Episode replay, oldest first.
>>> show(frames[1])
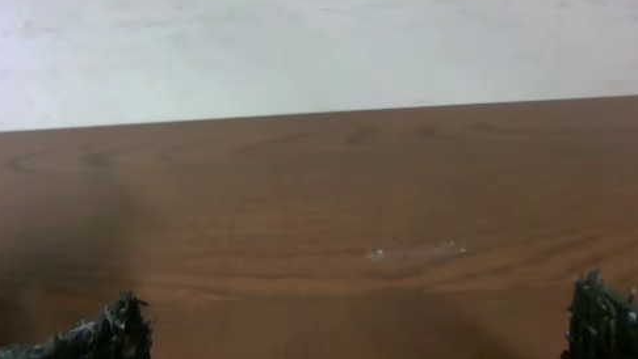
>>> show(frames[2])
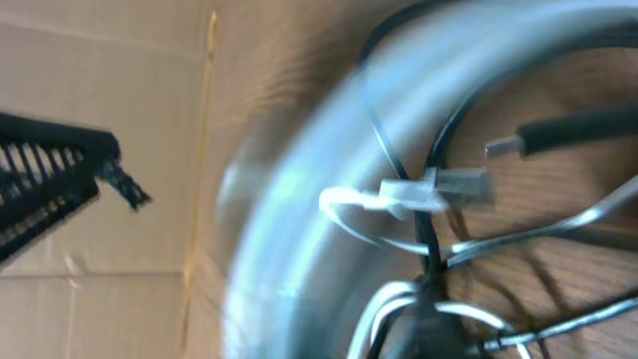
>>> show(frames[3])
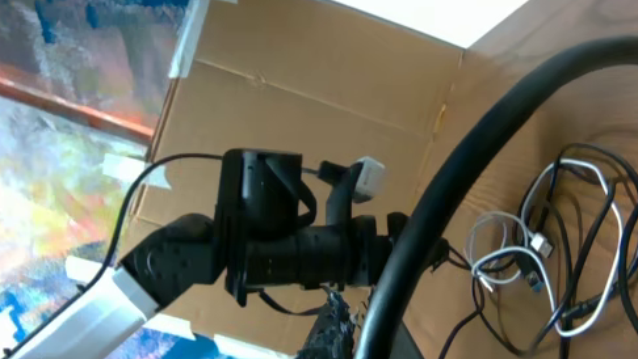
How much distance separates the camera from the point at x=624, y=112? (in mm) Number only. 334
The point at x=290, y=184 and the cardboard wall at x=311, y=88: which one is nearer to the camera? point at x=290, y=184
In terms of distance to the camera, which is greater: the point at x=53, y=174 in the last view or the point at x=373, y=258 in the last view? point at x=53, y=174 in the last view
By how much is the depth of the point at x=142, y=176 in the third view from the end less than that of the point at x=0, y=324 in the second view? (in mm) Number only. 156
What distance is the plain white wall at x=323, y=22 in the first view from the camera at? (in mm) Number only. 549
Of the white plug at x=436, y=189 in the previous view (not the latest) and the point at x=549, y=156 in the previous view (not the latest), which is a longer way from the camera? white plug at x=436, y=189 in the previous view (not the latest)
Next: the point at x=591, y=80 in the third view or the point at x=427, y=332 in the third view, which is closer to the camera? point at x=591, y=80 in the third view
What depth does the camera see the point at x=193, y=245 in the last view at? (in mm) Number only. 358
